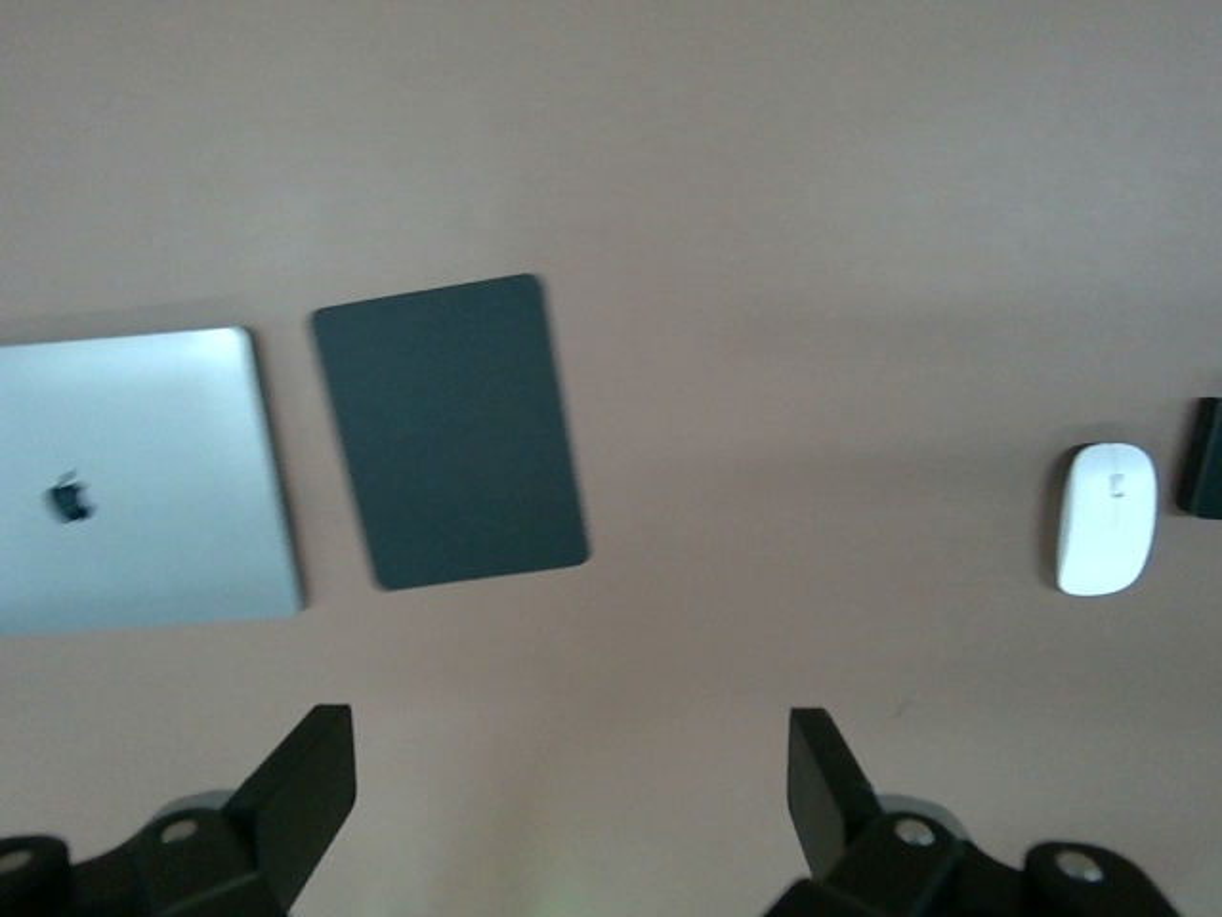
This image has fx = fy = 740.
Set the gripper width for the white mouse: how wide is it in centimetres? 6.2 cm
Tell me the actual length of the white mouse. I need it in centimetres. 11.1 cm
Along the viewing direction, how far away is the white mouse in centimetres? 50.2 cm
